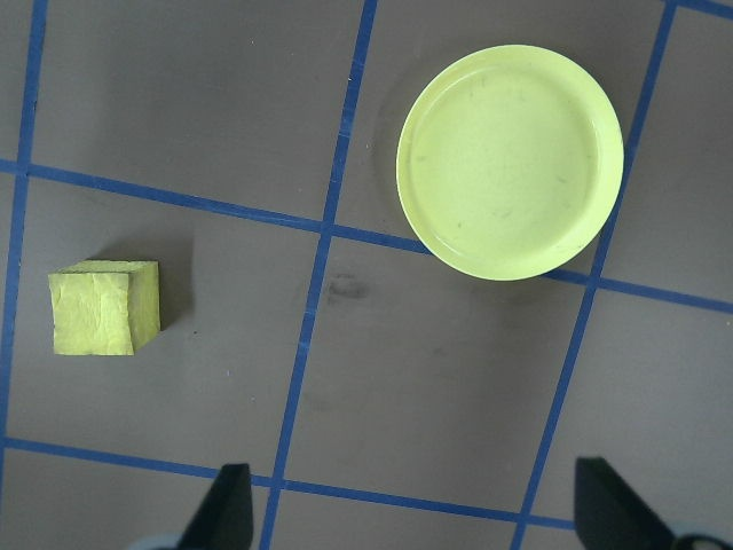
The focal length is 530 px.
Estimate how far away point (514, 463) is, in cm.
49.6
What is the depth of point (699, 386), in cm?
49.2
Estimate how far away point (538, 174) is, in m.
0.438
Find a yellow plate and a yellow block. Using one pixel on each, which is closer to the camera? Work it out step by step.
Yellow plate: pixel (511, 162), depth ≈ 43.5 cm
Yellow block: pixel (103, 308), depth ≈ 38.3 cm
Compare the depths: 38.3 < 43.5
Answer: yellow block
